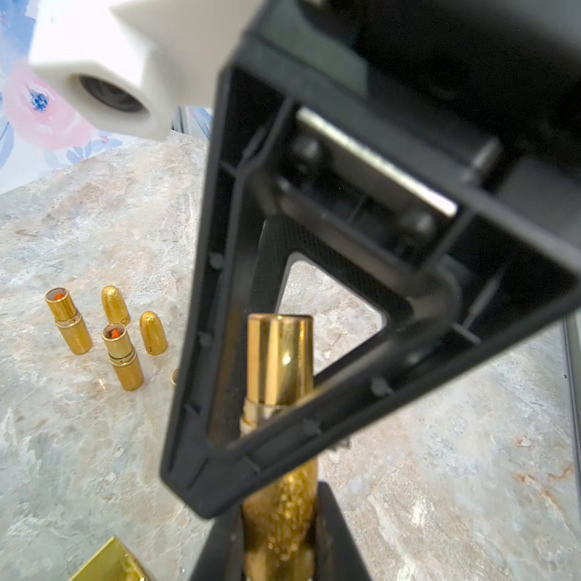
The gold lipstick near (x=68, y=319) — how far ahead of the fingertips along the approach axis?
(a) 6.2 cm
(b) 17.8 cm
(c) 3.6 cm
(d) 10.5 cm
b
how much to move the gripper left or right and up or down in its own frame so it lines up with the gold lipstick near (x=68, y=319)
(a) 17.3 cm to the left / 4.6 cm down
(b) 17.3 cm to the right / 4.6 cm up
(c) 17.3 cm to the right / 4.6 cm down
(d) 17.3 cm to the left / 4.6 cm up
a
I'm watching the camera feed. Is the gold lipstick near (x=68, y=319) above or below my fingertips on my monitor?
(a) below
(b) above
b
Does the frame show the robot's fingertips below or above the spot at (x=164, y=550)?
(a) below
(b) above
b
